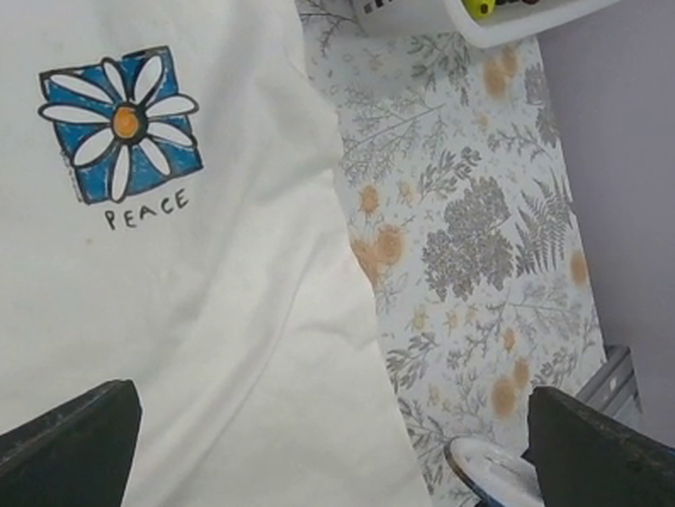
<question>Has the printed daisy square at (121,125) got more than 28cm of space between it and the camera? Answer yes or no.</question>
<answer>yes</answer>
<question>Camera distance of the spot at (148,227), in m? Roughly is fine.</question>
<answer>0.36</answer>
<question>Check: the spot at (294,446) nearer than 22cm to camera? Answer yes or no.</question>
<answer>no</answer>
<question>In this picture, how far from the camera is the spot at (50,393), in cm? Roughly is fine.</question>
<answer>32</answer>
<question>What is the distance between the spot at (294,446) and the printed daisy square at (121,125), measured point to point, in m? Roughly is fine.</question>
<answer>0.22</answer>
